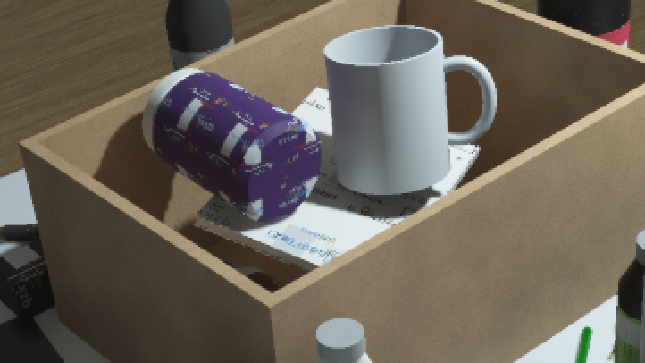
> Tell me if point (x=201, y=27) is farther away than point (x=583, y=317).
(A) Yes
(B) No
(A) Yes
> Need depth of point (x=467, y=163) from the camera.
(A) 72.2cm
(B) 300.1cm
(C) 186.7cm
(D) 116.1cm
(D) 116.1cm
> How far does point (x=245, y=260) lie from the point of view of this shot?
(A) 61.5cm
(B) 239.9cm
(C) 121.4cm
(C) 121.4cm
> How far is point (x=168, y=154) from where the picture was taken?
(A) 71.1cm
(B) 108.1cm
(B) 108.1cm
> What is the true 3D distance from point (x=467, y=163) to point (x=201, y=27)?
(A) 20.1cm
(B) 28.6cm
(B) 28.6cm
